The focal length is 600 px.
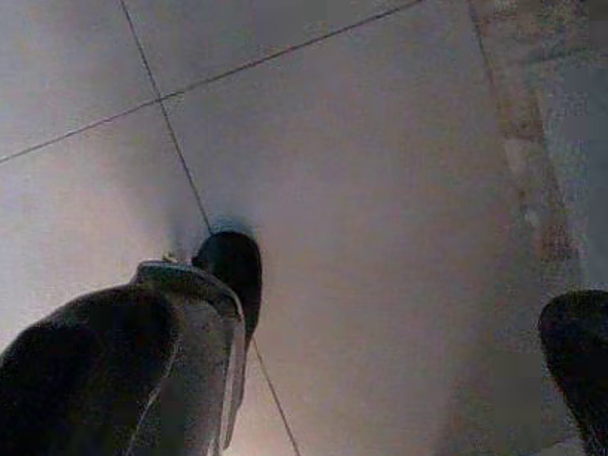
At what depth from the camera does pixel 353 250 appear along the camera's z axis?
61.1cm

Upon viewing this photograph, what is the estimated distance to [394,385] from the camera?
62.3 centimetres

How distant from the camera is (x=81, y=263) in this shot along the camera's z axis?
0.591 meters

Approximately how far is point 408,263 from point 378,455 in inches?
8.17

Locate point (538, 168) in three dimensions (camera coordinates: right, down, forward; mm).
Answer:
(238, -59, 612)

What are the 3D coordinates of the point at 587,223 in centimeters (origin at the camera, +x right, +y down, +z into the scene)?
(29.0, -0.4, 61.3)

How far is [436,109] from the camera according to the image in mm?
600

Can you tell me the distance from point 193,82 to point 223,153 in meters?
0.073

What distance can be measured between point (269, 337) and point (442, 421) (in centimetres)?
20.3

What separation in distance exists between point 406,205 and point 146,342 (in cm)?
53.8

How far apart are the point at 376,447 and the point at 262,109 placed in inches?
14.55

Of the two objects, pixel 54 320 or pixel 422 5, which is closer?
pixel 54 320

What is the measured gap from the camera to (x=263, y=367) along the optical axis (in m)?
0.622

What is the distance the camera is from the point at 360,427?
0.626 metres

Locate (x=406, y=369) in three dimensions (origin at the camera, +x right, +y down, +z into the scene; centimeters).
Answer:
(10.7, 14.8, 62.2)

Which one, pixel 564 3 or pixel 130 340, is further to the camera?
pixel 564 3

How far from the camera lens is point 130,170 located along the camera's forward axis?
22.98 inches

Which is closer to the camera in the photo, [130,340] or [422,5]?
[130,340]

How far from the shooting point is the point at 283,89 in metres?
0.587

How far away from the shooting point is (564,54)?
1.968 feet

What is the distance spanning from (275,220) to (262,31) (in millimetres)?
181
